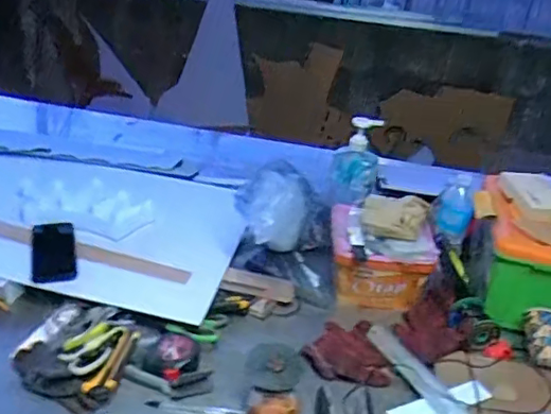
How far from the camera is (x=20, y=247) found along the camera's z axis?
1.11 meters

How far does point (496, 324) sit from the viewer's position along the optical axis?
109.0 cm

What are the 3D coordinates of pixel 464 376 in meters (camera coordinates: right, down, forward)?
(0.309, 0.277, 1.018)

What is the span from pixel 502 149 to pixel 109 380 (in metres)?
1.91

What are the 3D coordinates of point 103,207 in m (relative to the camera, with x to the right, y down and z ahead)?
(-0.351, 0.001, 1.235)

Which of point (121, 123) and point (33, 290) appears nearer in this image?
point (33, 290)

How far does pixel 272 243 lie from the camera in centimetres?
102.7

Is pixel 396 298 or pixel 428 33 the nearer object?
pixel 396 298

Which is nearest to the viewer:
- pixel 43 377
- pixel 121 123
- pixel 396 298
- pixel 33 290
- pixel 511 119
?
pixel 43 377

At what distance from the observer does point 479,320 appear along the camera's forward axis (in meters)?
1.09

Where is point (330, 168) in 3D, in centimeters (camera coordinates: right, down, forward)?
(11.3, -8.1, 128.3)

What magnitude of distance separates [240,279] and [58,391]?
0.38 meters

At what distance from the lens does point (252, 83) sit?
2.44 meters

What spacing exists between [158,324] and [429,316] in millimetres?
475

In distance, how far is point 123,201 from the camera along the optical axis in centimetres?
125.8

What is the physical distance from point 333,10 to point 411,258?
1425 millimetres

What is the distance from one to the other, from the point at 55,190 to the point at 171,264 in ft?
1.15

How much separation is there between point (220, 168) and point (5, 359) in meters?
0.80

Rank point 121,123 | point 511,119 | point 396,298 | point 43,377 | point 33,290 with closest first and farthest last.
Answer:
point 43,377, point 33,290, point 396,298, point 121,123, point 511,119

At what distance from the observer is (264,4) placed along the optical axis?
226.7 cm

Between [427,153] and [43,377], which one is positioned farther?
[427,153]

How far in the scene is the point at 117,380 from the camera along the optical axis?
3.065 ft

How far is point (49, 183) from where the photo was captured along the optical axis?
4.271 feet
